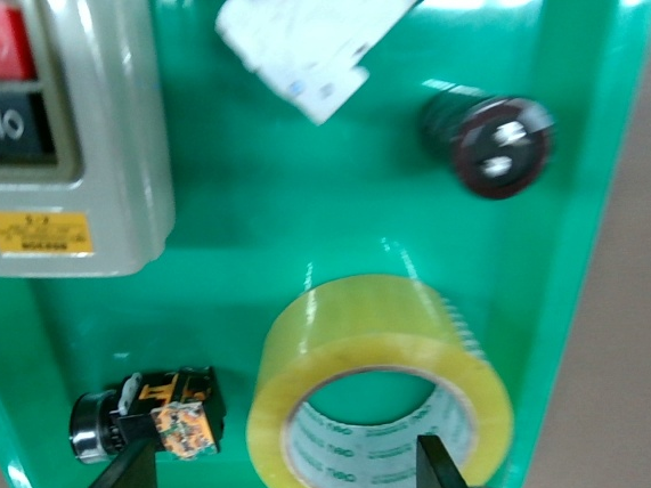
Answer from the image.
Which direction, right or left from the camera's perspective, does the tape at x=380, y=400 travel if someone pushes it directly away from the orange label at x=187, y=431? right
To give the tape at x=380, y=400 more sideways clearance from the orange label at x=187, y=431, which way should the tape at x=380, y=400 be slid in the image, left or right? right
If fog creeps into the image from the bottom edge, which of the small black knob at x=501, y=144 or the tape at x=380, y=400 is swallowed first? the tape
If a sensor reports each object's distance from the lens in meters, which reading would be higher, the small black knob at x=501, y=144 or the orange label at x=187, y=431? the orange label
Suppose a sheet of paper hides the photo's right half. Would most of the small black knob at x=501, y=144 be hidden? yes
